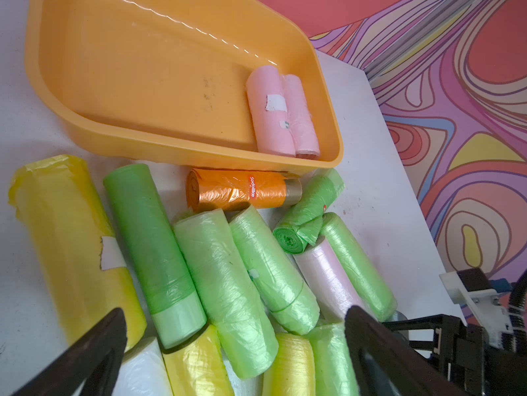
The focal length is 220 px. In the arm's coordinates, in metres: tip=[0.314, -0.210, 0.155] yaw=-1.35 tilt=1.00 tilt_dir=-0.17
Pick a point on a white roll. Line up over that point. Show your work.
White roll: pixel (142, 377)
Going straight down, the gripper lands at: (165, 312)
Gap right in the image ≈ -0.012 m
Gap up in the image ≈ -0.037 m
Image right, in the arm's axes = (cos(yaw), sin(yaw)) = (cos(-1.35), sin(-1.35)) = (0.219, -0.976)
Image up, in the arm's axes = (-sin(yaw), cos(yaw)) = (0.976, 0.219)
Move = gap right * image right + gap up * image up = -0.012 * (0.219, -0.976) + (-0.037) * (0.976, 0.219) = (-0.039, 0.004) m
New position = tip + move = (0.314, -0.210) + (-0.039, 0.004) = (0.275, -0.206) m
Distance to move = sqrt((-0.039)^2 + 0.004^2) = 0.039 m
Lined up before moving (within 0.02 m)? 0.039 >= 0.02, so no
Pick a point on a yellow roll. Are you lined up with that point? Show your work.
Yellow roll: pixel (54, 197)
Going straight down, the gripper lands at: (165, 312)
Gap right in the image ≈ -0.090 m
Gap up in the image ≈ 0.070 m
Image right, in the arm's axes = (cos(yaw), sin(yaw)) = (cos(-1.35), sin(-1.35)) = (0.219, -0.976)
Image up, in the arm's axes = (-sin(yaw), cos(yaw)) = (0.976, 0.219)
Move = gap right * image right + gap up * image up = -0.090 * (0.219, -0.976) + 0.070 * (0.976, 0.219) = (0.049, 0.103) m
New position = tip + move = (0.314, -0.210) + (0.049, 0.103) = (0.363, -0.107) m
Distance to move = sqrt(0.049^2 + 0.103^2) = 0.114 m
Lined up (within 0.02 m)? 0.114 >= 0.02, so no
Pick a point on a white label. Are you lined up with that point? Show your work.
White label: pixel (111, 258)
Going straight down, the gripper lands at: (165, 312)
Gap right in the image ≈ -0.046 m
Gap up in the image ≈ 0.035 m
Image right, in the arm's axes = (cos(yaw), sin(yaw)) = (cos(-1.35), sin(-1.35)) = (0.219, -0.976)
Image up, in the arm's axes = (-sin(yaw), cos(yaw)) = (0.976, 0.219)
Move = gap right * image right + gap up * image up = -0.046 * (0.219, -0.976) + 0.035 * (0.976, 0.219) = (0.024, 0.053) m
New position = tip + move = (0.314, -0.210) + (0.024, 0.053) = (0.338, -0.157) m
Distance to move = sqrt(0.024^2 + 0.053^2) = 0.058 m
Lined up (within 0.02 m)? 0.058 >= 0.02, so no
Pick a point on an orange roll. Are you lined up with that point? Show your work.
Orange roll: pixel (224, 189)
Going straight down, the gripper lands at: (165, 312)
Gap right in the image ≈ 0.045 m
Gap up in the image ≈ 0.109 m
Image right, in the arm's axes = (cos(yaw), sin(yaw)) = (cos(-1.35), sin(-1.35)) = (0.219, -0.976)
Image up, in the arm's axes = (-sin(yaw), cos(yaw)) = (0.976, 0.219)
Move = gap right * image right + gap up * image up = 0.045 * (0.219, -0.976) + 0.109 * (0.976, 0.219) = (0.116, -0.020) m
New position = tip + move = (0.314, -0.210) + (0.116, -0.020) = (0.430, -0.230) m
Distance to move = sqrt(0.116^2 + (-0.020)^2) = 0.118 m
Lined up (within 0.02 m)? 0.118 >= 0.02, so no
